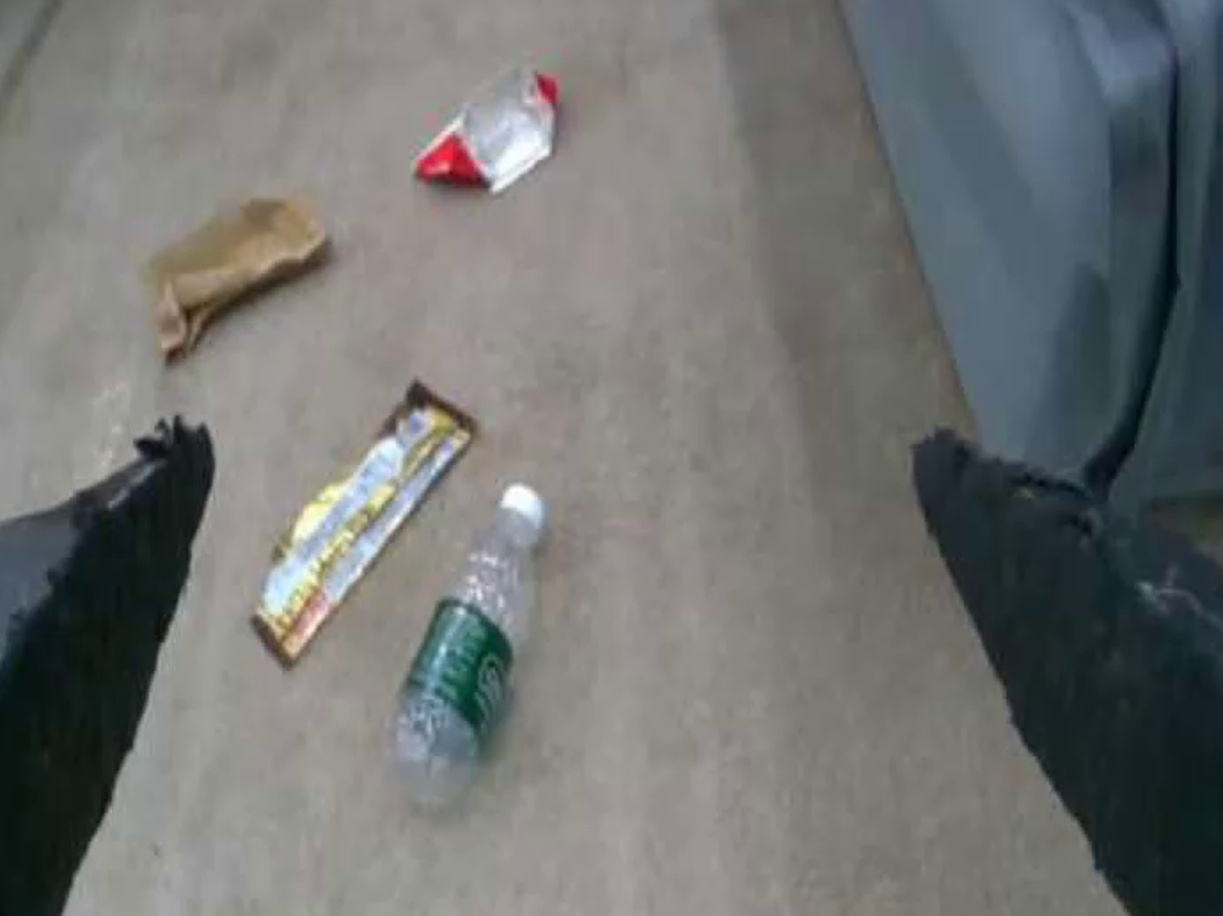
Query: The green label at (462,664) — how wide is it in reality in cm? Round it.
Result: 6
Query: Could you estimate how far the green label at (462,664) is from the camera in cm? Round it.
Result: 54
